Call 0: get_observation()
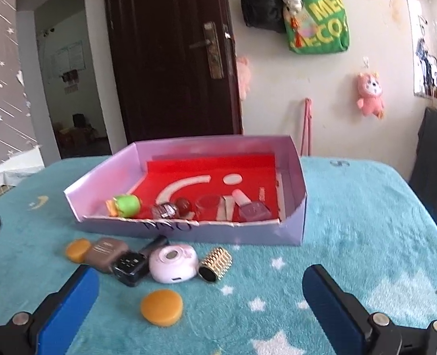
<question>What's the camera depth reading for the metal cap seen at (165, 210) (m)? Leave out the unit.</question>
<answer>0.309</answer>
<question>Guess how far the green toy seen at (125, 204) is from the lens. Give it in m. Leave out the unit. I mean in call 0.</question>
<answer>0.324</answer>
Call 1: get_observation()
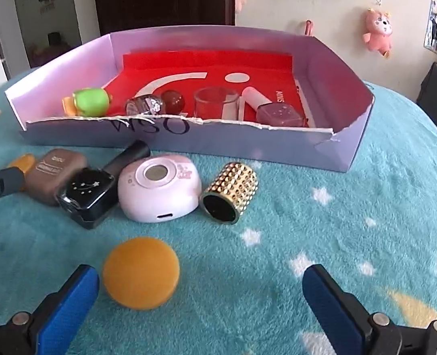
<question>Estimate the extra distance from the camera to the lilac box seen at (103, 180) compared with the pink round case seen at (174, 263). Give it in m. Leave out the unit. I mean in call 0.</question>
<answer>0.157</answer>
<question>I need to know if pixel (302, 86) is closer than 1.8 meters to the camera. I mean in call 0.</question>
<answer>yes</answer>
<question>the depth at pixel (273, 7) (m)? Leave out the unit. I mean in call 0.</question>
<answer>0.928</answer>
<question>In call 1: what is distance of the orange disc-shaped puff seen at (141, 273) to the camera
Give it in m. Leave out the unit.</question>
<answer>0.101</answer>
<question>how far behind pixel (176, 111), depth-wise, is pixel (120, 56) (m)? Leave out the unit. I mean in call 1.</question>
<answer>0.118</answer>
